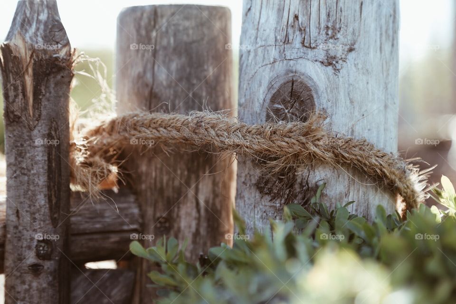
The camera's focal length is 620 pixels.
Estimate the dark knot in wood @ (291, 102)'s real width, not how big it looks in the image.
A) 7cm B) 4cm C) 12cm D) 3cm

B)

Please check if the thick braided rope's width goes beyond 4cm.
A) Yes B) No

B)

please estimate depth for the dark knot in wood @ (291, 102)
A) 70cm B) 48cm

B)

